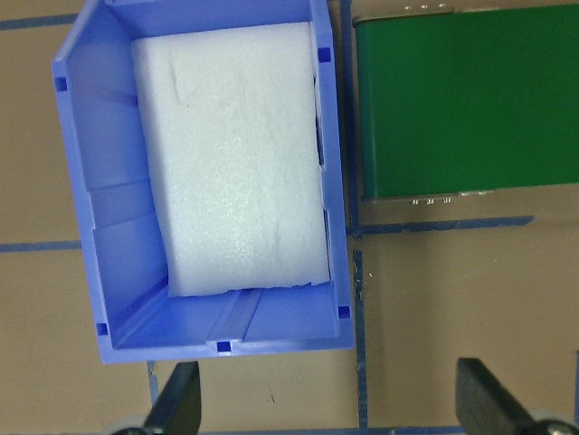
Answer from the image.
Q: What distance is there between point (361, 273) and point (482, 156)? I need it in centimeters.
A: 17.2
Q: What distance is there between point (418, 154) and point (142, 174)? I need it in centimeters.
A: 25.6
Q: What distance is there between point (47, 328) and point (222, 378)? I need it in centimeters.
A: 20.9
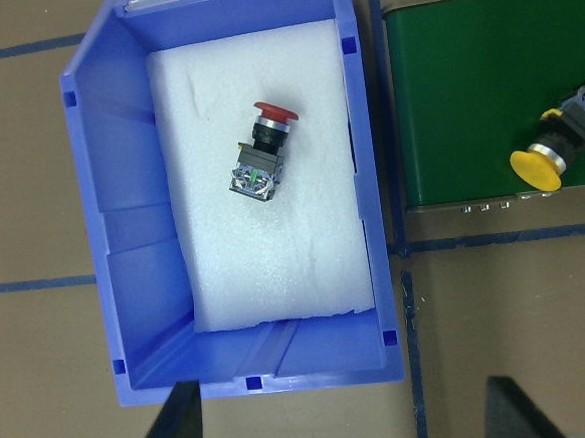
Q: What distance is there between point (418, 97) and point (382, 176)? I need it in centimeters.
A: 9.1
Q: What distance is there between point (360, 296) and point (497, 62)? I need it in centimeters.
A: 21.6
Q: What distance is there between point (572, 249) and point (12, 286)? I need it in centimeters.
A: 54.2
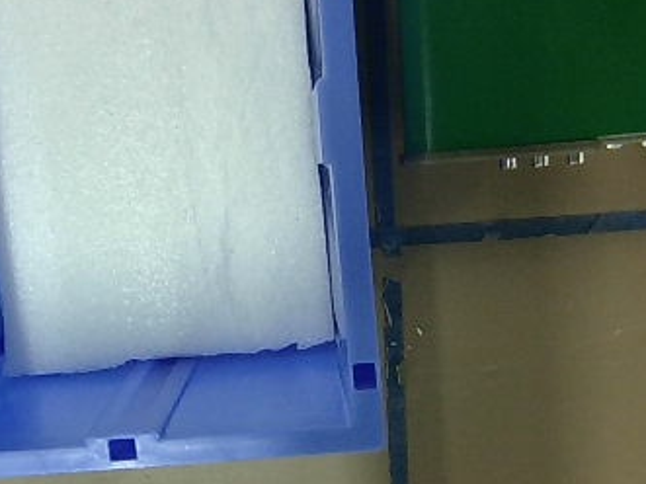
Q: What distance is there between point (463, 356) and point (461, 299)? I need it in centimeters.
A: 3.0
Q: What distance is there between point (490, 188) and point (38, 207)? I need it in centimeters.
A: 22.3
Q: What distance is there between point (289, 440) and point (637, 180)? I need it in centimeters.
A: 23.4
